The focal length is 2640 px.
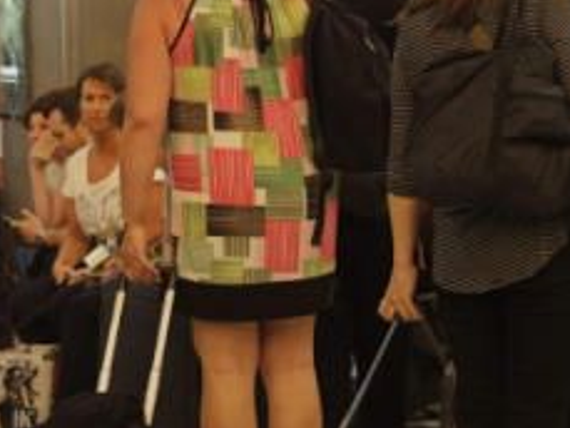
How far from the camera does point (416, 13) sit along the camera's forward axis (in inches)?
203

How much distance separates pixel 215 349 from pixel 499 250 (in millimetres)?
789

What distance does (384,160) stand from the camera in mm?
5946

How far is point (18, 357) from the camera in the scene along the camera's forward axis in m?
7.81

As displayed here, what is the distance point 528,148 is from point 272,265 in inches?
29.3

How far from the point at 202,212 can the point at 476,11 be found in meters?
0.79

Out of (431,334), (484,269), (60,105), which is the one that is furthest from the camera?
(60,105)

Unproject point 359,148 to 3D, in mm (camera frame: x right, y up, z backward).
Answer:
(157, 139, -5594)

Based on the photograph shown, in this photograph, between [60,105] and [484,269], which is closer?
[484,269]

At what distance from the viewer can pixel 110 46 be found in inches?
346

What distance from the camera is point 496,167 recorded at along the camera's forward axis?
4931 mm

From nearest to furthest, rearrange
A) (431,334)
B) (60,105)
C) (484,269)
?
(484,269) → (431,334) → (60,105)

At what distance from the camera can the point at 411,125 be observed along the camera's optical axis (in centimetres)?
512

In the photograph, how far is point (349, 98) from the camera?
219 inches

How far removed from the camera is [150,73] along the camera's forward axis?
18.0 ft

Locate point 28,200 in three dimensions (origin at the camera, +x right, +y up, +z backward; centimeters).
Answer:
(-93, 5, -960)

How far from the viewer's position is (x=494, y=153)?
195 inches

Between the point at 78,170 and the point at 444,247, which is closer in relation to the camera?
the point at 444,247

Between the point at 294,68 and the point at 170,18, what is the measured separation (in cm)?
29

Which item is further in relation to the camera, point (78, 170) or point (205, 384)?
point (78, 170)

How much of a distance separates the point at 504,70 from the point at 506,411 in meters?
0.66

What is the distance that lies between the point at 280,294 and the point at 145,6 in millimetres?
668

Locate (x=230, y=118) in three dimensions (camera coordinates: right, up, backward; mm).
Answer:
(-114, 200, -5527)
